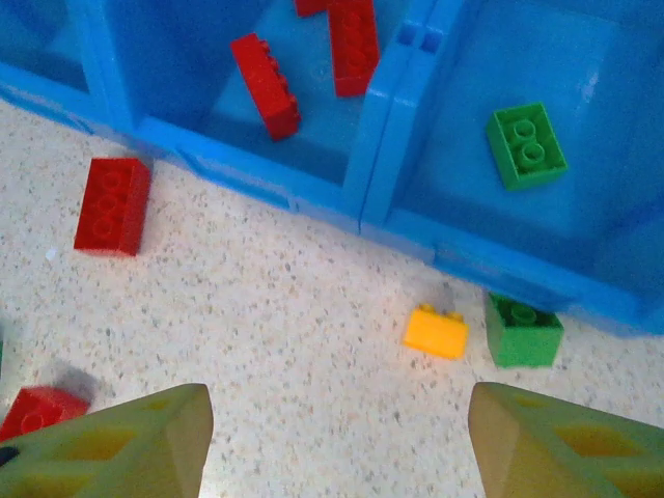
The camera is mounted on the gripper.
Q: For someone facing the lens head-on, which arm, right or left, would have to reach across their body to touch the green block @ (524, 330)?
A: right
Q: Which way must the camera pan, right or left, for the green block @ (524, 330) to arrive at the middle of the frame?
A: right
